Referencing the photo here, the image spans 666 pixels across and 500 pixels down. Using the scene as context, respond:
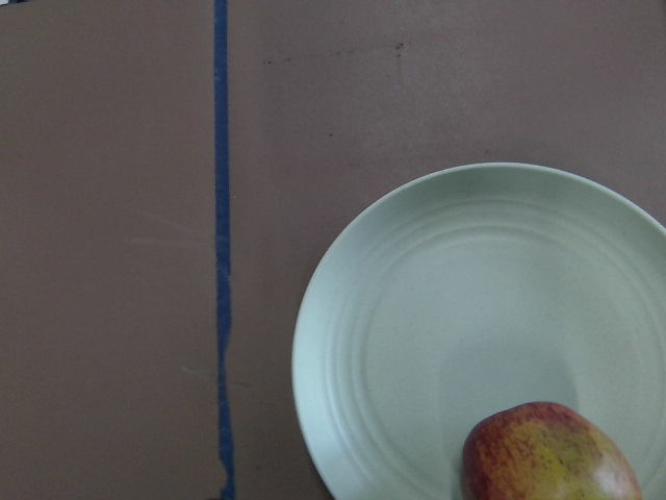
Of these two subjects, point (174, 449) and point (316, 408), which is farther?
point (174, 449)

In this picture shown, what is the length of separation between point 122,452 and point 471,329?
239 millimetres

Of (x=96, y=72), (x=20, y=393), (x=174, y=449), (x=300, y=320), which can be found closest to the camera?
(x=300, y=320)

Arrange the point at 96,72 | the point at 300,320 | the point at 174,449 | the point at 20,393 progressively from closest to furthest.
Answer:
the point at 300,320
the point at 174,449
the point at 20,393
the point at 96,72

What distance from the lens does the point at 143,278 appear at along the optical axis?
0.33m

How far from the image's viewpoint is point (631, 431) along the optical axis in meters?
0.26

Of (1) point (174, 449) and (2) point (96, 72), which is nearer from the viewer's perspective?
(1) point (174, 449)

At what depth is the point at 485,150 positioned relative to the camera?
12.07 inches

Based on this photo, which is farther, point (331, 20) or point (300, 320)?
point (331, 20)

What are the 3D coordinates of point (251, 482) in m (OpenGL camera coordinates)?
(-0.052, -0.146, -0.300)

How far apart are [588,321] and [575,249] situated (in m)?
0.04

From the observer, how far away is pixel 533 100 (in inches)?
12.07

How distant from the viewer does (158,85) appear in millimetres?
351

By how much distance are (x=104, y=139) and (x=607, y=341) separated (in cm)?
35.7

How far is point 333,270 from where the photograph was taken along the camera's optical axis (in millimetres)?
284

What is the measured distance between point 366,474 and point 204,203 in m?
0.20

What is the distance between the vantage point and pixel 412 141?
31.5 cm

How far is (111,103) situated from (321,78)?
15.7 cm

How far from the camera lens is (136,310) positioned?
32.8cm

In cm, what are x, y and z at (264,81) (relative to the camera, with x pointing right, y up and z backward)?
(-4.9, 11.7, -33.8)

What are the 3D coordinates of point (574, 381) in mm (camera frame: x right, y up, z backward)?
(136, -75, -272)

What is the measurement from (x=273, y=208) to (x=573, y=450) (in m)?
0.22

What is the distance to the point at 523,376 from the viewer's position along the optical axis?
0.28 meters
